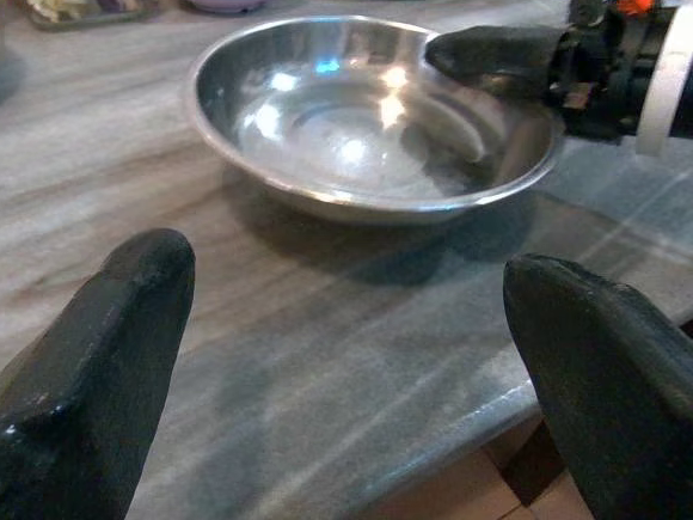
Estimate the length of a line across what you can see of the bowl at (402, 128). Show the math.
True size ~ 14.4 cm
Endpoints: (186, 89), (556, 156)
Size in the image = sqrt((556 - 186)**2 + (156 - 89)**2) = 376 px
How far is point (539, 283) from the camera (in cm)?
8.9
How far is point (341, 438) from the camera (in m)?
0.141
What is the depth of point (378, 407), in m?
0.149
